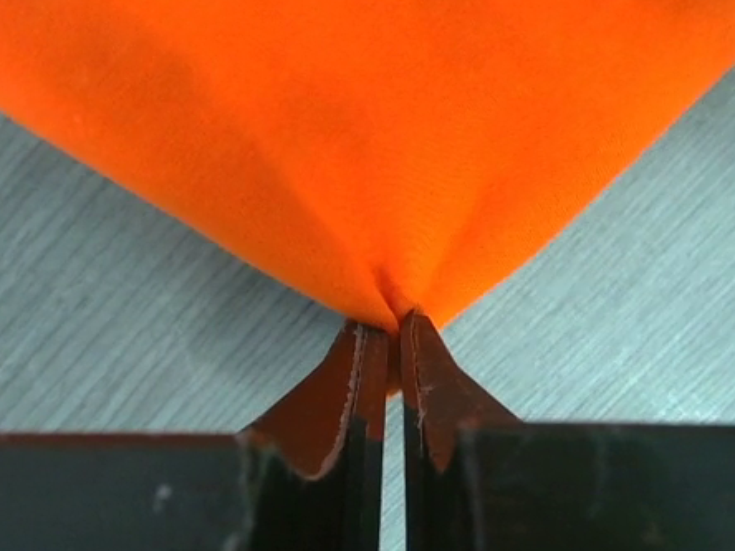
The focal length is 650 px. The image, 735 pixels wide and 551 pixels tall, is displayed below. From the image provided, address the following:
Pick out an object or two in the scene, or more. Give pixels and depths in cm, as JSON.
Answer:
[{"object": "cloth", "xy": [371, 47], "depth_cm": 12.9}]

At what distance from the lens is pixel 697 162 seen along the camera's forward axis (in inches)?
5.93

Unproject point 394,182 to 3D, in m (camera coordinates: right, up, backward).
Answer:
(0.006, 0.020, -0.138)

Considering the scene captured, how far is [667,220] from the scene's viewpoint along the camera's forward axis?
155 mm

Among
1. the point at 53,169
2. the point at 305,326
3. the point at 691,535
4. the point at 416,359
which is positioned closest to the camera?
the point at 691,535

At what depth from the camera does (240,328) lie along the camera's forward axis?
150mm

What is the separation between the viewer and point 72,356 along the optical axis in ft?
0.482

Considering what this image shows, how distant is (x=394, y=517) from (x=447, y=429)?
0.107 metres

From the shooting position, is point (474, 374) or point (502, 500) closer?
point (502, 500)

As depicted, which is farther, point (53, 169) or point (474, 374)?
point (474, 374)

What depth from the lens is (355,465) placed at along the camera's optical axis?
68 millimetres

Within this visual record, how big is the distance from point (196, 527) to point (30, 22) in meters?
0.117

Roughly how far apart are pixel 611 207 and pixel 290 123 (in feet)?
0.256

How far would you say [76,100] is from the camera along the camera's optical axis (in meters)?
0.124

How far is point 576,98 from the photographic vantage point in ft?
0.449

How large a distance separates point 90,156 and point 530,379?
0.115m

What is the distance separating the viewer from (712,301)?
6.54 inches

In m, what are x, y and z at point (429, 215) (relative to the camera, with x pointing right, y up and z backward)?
(0.014, 0.013, -0.141)
